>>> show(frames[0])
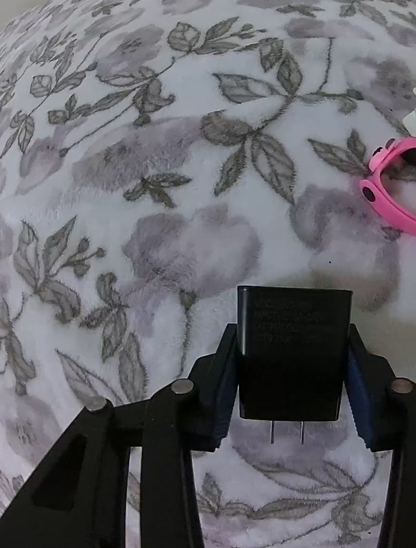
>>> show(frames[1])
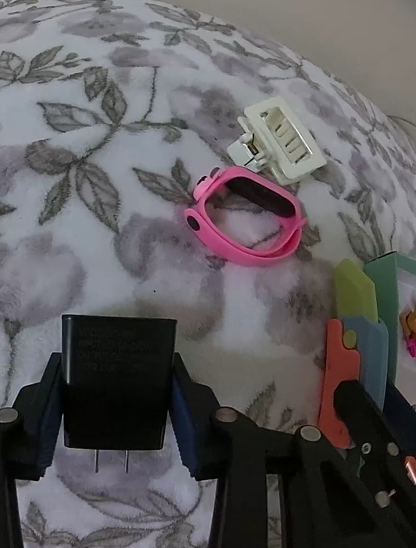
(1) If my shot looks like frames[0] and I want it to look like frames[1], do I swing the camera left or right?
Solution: Right.
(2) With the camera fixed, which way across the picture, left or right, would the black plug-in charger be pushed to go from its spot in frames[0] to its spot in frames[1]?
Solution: Left.
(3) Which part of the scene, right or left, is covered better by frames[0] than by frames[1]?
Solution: Left.
